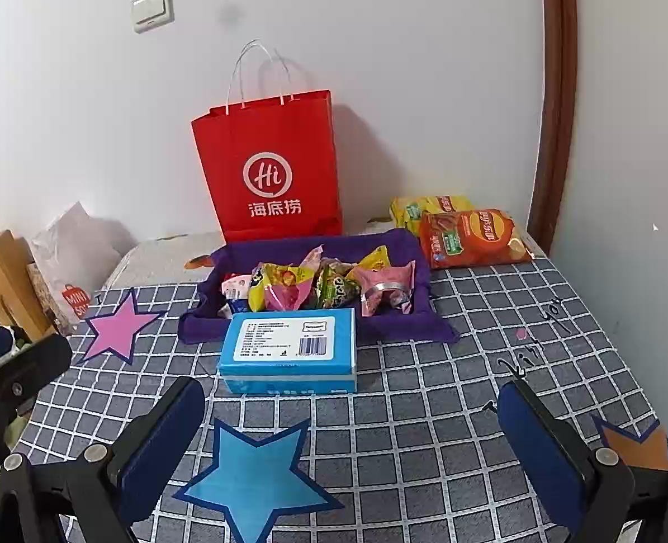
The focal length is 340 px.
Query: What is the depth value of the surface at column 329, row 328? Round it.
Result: approx. 0.39 m
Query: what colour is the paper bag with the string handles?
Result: Red with white print
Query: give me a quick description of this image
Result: A gripper's two jaws reach over a checked cloth with star shapes on it, facing a tray of wrapped snacks with a box in front, and a paper bag and some snack packets behind.
